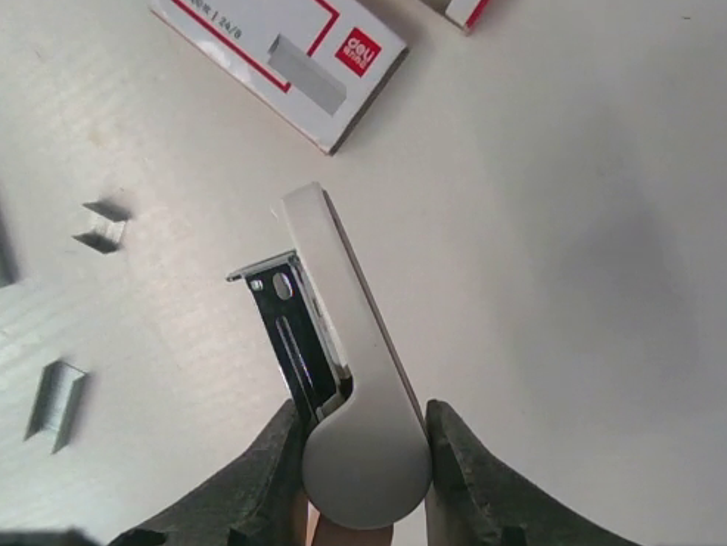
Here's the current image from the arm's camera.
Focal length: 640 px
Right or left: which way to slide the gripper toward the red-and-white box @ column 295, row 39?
Left.
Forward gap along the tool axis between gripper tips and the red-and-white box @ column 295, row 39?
99mm.
